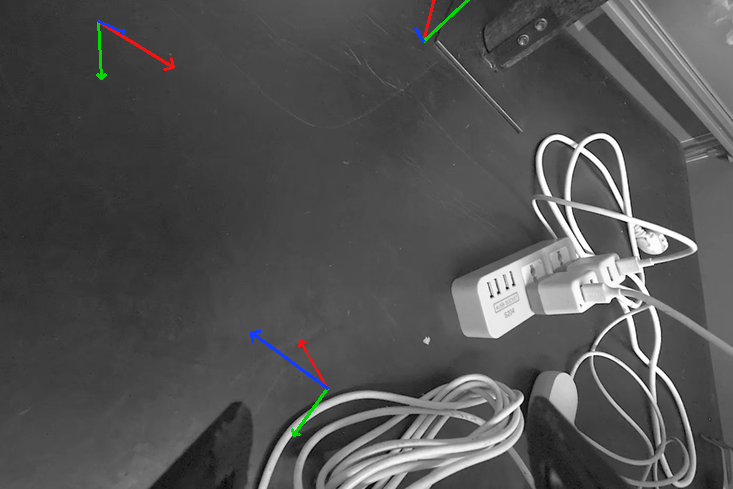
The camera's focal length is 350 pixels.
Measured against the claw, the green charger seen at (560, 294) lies right.
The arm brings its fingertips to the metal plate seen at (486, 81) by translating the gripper 106 mm right, 28 mm up and 336 mm forward.
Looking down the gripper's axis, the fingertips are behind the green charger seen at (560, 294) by 164 mm.
